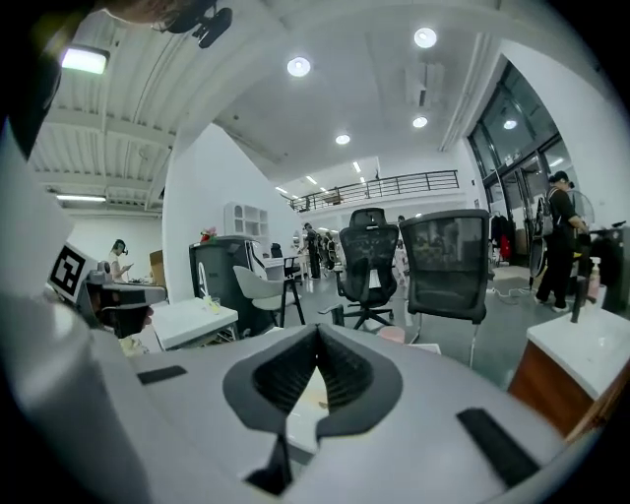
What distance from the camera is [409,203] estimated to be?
203.50 inches

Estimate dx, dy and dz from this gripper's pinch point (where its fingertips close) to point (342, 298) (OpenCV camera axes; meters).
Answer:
(0.385, 0.757, 2.352)

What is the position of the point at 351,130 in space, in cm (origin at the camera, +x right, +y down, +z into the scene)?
(129.1, -490.4, 496.4)

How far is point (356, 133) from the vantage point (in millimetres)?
5123

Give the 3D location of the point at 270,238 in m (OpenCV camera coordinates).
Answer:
(-1.278, -0.328, 3.693)

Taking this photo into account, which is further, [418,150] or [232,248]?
[418,150]

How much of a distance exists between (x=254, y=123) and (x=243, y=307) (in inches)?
250.74

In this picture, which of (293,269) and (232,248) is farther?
(293,269)

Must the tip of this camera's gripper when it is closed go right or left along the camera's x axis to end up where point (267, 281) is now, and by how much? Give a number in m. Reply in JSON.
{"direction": "left", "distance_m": 0.389}

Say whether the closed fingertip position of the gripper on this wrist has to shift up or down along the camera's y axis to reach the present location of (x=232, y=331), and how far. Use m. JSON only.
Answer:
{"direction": "down", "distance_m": 0.465}

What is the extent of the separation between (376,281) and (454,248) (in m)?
0.682

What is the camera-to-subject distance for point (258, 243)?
1703 millimetres

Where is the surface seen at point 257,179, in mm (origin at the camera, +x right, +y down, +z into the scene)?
(-1623, -1866, 3468)

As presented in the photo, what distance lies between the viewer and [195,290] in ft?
4.293

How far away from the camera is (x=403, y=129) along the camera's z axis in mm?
4580

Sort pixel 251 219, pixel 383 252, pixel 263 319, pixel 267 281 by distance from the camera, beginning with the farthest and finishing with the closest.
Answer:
pixel 251 219
pixel 263 319
pixel 383 252
pixel 267 281

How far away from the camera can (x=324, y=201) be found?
702.0 cm

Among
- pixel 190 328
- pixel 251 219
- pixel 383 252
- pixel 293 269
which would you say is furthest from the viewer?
pixel 293 269

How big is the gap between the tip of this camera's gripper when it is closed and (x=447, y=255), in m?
0.916

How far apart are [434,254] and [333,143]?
682.5 centimetres

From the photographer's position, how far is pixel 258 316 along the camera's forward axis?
4.824 ft

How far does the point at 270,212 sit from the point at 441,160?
679.7 centimetres

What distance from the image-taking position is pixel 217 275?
120.8 centimetres

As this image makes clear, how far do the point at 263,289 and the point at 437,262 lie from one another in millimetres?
1188

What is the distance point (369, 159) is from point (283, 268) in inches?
241.37

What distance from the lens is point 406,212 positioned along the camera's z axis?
17.695 ft

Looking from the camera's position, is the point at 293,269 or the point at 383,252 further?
the point at 293,269
